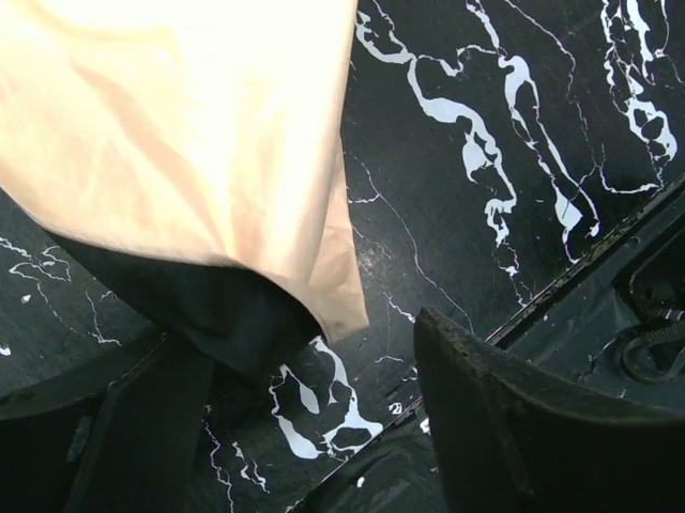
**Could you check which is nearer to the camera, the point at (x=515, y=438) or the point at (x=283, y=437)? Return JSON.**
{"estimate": "point at (x=515, y=438)"}

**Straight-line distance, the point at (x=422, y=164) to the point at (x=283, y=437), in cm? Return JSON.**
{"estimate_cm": 14.0}

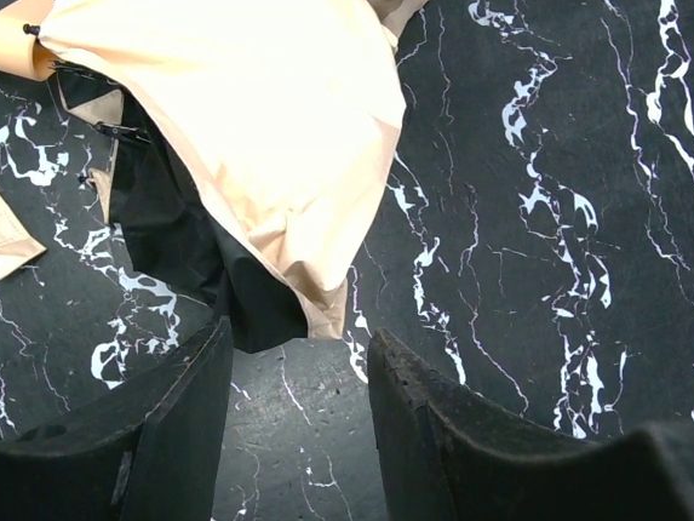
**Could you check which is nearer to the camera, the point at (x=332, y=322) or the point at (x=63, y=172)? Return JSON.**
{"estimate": "point at (x=332, y=322)"}

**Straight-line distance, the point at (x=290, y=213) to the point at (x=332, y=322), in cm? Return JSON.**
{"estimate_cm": 3.7}

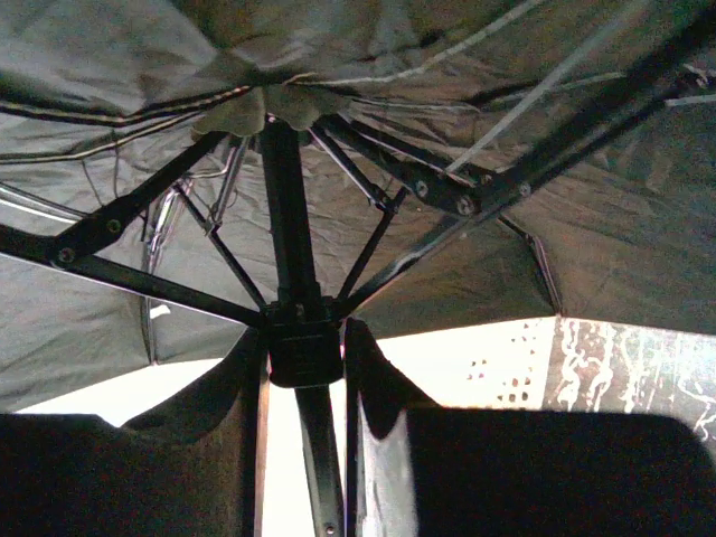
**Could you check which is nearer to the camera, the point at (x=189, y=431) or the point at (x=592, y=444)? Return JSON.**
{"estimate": "point at (x=592, y=444)"}

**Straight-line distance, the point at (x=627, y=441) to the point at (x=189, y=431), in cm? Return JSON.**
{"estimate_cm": 5.3}

